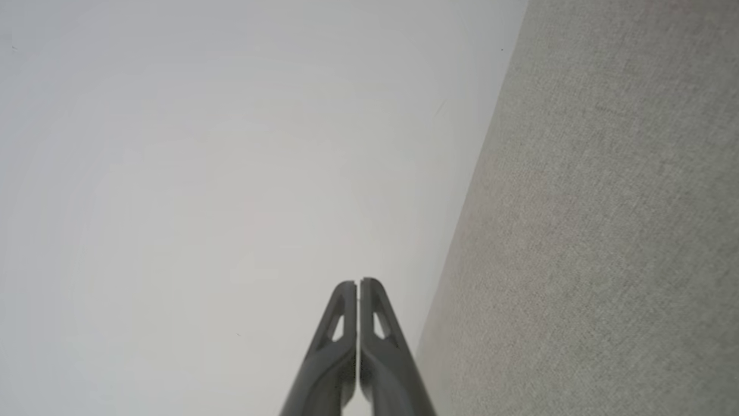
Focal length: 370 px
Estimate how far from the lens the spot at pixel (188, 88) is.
46.3 cm

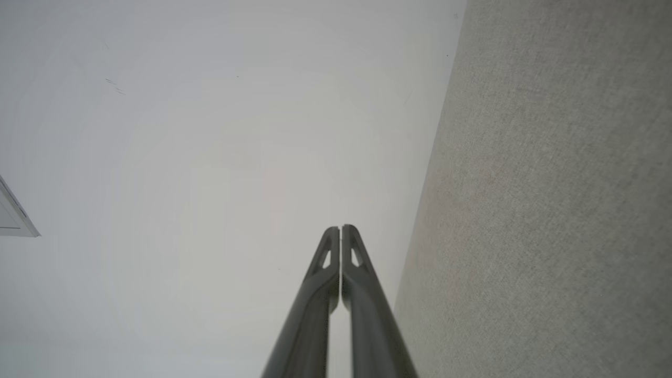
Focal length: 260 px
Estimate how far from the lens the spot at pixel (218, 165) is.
50.9 cm

